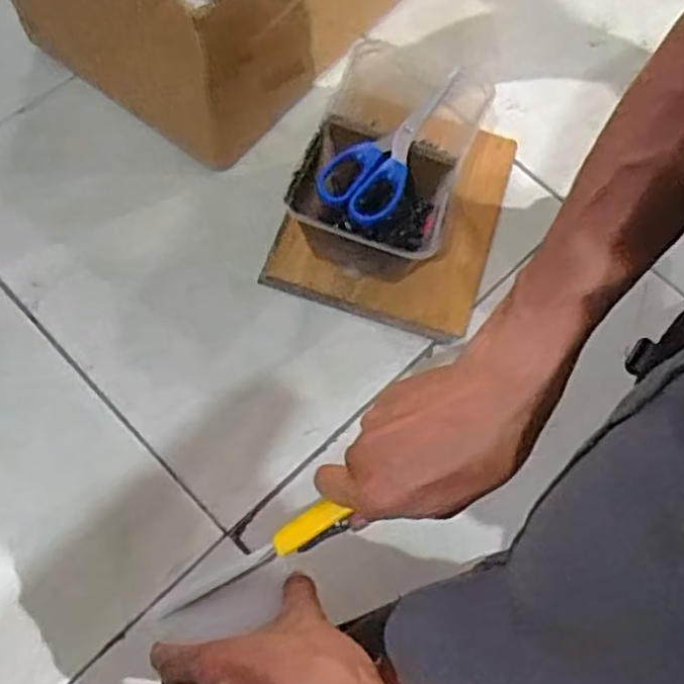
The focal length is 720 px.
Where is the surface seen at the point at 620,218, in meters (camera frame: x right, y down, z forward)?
(0.132, -0.059, 0.343)

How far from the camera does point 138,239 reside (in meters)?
0.579

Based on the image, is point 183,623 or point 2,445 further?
point 2,445

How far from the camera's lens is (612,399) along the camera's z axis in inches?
20.25

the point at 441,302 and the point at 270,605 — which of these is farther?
the point at 441,302

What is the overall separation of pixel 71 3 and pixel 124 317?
0.797 ft

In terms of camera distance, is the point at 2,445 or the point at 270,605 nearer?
the point at 270,605

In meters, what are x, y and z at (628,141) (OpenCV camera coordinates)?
(0.138, -0.096, 0.349)

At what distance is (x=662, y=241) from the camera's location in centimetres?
35.6

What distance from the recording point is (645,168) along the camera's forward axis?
34.0cm

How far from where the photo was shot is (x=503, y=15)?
2.344 feet

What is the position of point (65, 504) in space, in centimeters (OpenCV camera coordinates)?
(-19.4, 11.4, 49.6)

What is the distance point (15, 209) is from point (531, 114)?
0.455 metres

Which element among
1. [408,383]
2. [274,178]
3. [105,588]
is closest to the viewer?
[408,383]

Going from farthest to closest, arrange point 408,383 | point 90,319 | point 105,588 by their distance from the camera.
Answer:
point 90,319 > point 105,588 > point 408,383

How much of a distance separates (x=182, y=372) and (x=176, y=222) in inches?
5.13

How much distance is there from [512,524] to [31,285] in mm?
406

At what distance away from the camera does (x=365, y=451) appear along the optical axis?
14.60 inches

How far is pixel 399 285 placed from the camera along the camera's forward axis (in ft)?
1.880

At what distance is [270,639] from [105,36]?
1.540ft

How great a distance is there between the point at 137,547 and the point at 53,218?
274 mm

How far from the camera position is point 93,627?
0.471 metres

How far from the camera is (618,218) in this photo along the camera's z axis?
0.344m
